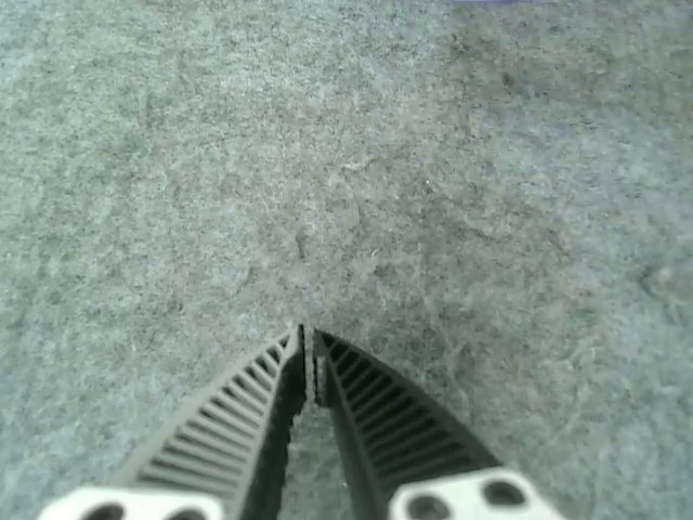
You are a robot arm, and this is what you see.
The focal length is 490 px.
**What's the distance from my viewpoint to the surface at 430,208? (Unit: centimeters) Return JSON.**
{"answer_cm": 18.5}

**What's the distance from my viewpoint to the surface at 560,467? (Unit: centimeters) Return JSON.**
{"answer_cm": 15.5}

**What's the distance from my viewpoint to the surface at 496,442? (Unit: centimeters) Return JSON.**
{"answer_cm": 15.6}

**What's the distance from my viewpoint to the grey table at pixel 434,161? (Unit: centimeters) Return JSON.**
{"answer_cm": 19.3}

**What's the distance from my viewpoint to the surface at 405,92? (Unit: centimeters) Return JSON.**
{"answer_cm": 20.4}

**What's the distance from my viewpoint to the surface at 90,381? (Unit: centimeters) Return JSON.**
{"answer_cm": 14.7}

